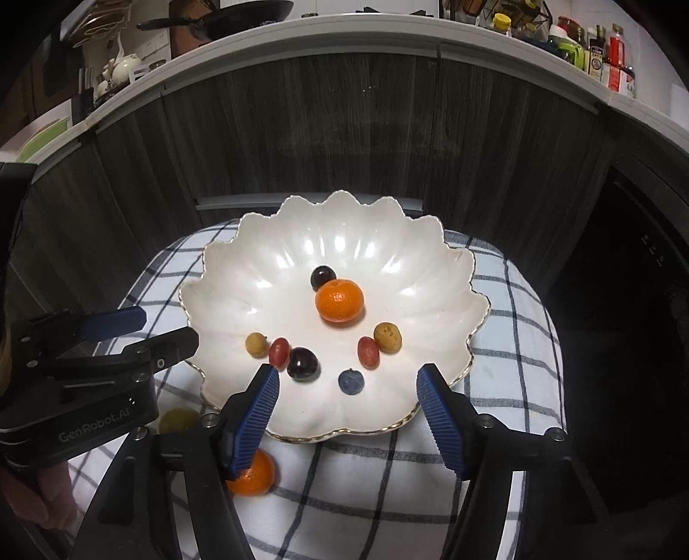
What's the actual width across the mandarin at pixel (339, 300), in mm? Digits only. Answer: 47
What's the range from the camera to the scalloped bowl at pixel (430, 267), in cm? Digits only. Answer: 27.7
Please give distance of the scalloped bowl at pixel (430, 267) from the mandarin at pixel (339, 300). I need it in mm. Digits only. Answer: 107
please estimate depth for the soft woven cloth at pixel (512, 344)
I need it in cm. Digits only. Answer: 24.2
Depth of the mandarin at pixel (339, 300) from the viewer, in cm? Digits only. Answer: 24.6
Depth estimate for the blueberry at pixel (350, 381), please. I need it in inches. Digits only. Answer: 8.5
